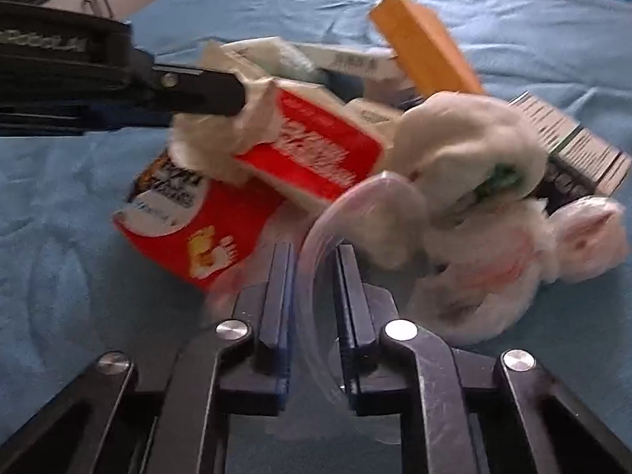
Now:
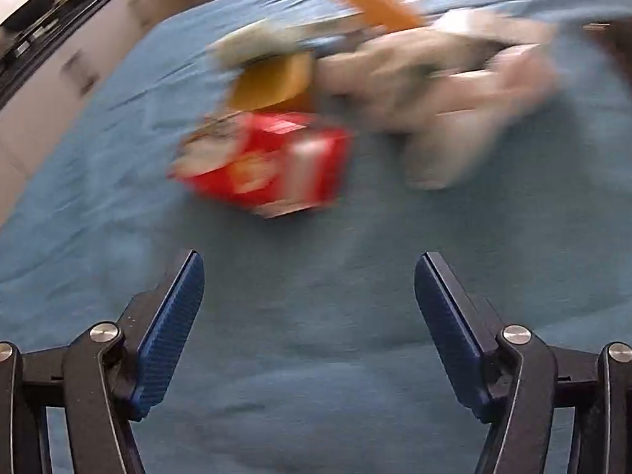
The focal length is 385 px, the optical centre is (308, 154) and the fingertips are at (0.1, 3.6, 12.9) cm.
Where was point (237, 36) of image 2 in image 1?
[242, 46]
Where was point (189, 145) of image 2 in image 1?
[138, 194]
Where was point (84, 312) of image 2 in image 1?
[6, 322]
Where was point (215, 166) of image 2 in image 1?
[159, 232]
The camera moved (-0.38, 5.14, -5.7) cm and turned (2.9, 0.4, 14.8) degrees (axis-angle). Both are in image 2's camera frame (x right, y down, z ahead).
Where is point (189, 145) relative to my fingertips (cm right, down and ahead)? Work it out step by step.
Match in image 1: (138, 194)
Lens distortion: significant, but it mostly cancels in the depth
Without the rotation = (138, 194) rotated by (-2.9, -0.4, -14.8) degrees = (152, 257)
Shift in y = 257 - 145 = 112 px
Pixels from centre = 257 - 154 = 103 px
Depth = (focal length · move down - pixels from centre · move ahead) / shift = (385 · 5.14 - 103 · (-5.7)) / 112 = (1978.9 - (-587.1)) / 112 = 2566 / 112 = 22.9 cm
Right of the camera ≈ -7.3 cm
Down from the camera ≈ -0.6 cm
Offset = (right, down, depth) - fingertips = (-7.3, -0.6, 22.9) - (0.1, 3.6, 12.9) = (-7.4, -4.2, 10.0) cm
Would the fingertips close on that exact spot? no
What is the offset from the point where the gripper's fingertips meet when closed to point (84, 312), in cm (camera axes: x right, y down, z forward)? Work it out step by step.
Match in image 1: (6, 322)
Lens distortion: too large to triangulate
Depth ≈ 22.1 cm
Right of the camera ≈ -15.8 cm
Down from the camera ≈ 11.1 cm
Offset = (right, down, depth) - fingertips = (-15.8, 11.1, 22.1) - (0.1, 3.6, 12.9) = (-15.9, 7.5, 9.2) cm
Would the fingertips close on that exact spot? no
